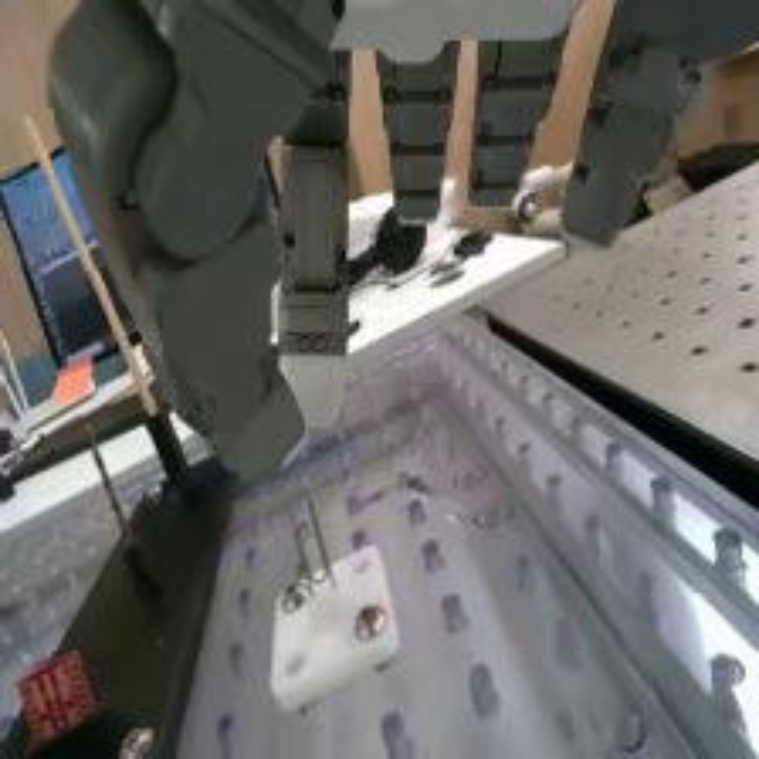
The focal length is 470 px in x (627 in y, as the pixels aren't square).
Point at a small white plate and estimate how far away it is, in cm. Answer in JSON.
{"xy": [333, 652], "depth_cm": 13.8}
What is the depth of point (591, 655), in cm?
11.5
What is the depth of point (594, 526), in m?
0.148
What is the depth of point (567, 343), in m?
0.261
